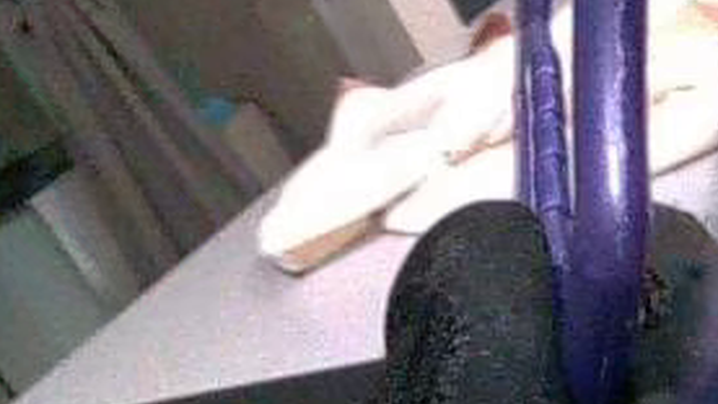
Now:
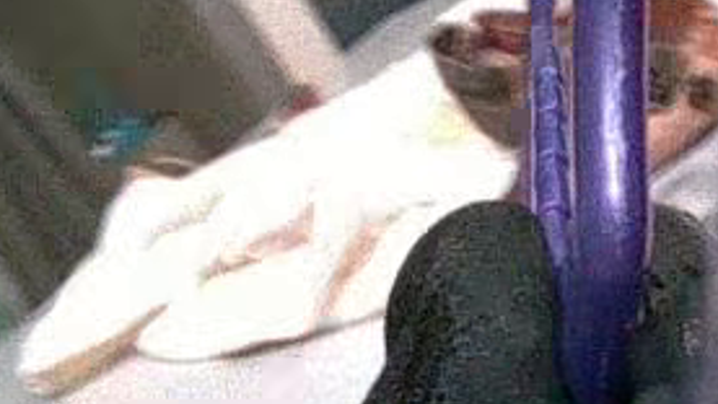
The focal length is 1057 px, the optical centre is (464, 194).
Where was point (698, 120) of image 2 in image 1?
out of view
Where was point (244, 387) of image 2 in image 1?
hidden
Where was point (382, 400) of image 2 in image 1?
on the gripper
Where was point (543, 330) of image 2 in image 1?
on the gripper
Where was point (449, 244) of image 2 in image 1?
on the gripper
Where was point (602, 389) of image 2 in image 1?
on the gripper
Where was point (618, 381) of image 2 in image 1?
on the gripper
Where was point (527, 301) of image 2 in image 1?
on the gripper
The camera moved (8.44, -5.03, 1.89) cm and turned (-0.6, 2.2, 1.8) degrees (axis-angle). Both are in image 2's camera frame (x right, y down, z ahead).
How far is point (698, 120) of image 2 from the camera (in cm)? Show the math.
In image 1: out of view, so can't triangulate
Depth by eye ≈ 35.5 cm
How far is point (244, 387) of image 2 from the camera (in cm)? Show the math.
In image 1: hidden, so can't triangulate
Depth by eye ≈ 38.7 cm
